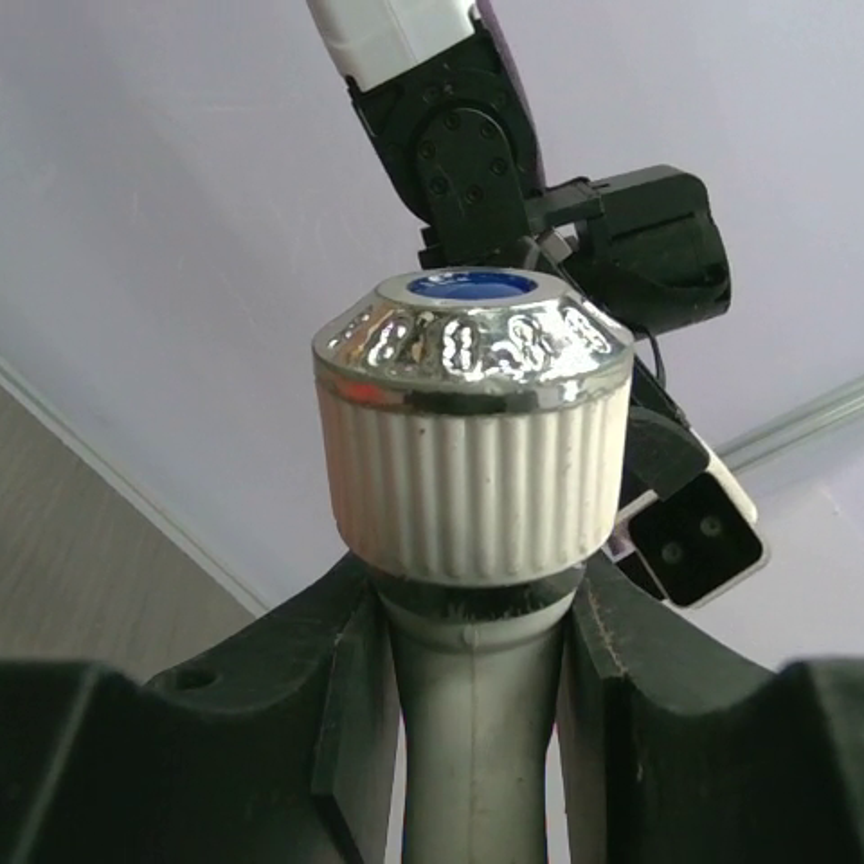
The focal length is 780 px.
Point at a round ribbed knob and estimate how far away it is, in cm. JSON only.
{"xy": [470, 360], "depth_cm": 8.6}
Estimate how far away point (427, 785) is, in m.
0.11
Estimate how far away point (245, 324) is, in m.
0.73
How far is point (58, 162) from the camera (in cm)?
62.4
